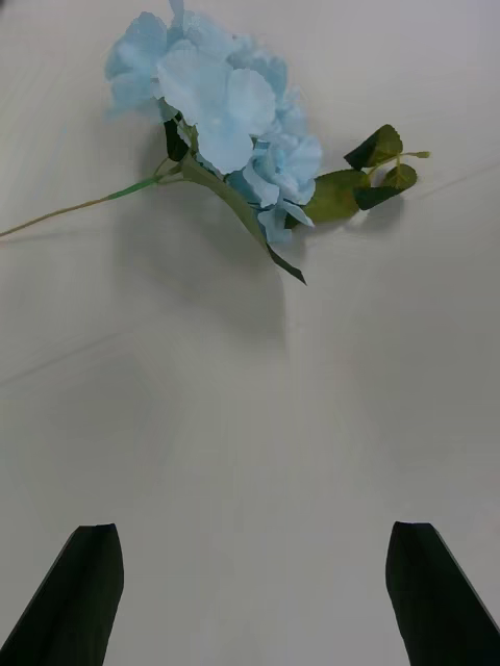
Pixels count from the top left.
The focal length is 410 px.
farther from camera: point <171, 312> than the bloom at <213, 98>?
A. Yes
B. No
A

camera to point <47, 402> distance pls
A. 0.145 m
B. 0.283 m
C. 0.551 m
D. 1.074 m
B

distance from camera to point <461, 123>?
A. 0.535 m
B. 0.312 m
B

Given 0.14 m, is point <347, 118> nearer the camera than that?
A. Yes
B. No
B

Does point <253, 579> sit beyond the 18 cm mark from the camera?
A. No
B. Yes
B

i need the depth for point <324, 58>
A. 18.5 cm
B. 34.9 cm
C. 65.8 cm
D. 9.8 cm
B

